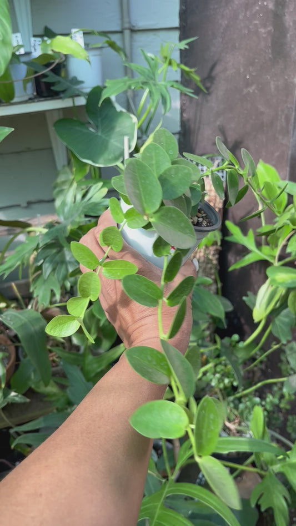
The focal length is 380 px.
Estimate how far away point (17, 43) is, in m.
1.08
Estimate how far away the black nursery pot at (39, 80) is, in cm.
109.1
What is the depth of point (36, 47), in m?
1.10
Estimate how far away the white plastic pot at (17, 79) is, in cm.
108.8
